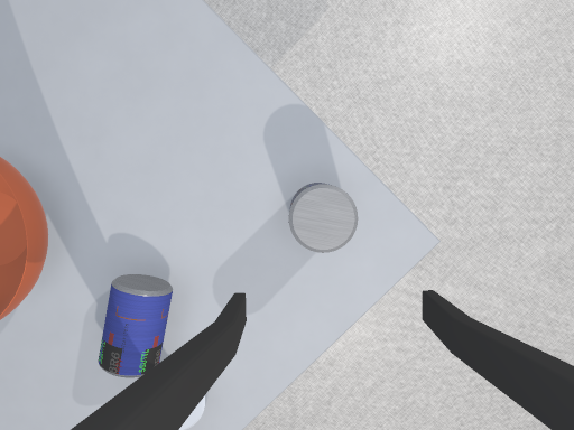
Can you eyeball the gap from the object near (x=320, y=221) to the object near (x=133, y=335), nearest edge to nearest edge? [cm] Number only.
17.3

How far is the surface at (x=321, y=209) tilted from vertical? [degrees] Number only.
90

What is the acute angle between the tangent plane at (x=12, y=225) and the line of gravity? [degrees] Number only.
90

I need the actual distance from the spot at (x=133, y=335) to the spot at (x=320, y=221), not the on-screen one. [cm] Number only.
26.2

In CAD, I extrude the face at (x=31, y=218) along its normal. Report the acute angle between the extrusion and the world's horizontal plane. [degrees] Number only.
3

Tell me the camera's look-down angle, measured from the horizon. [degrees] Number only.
85

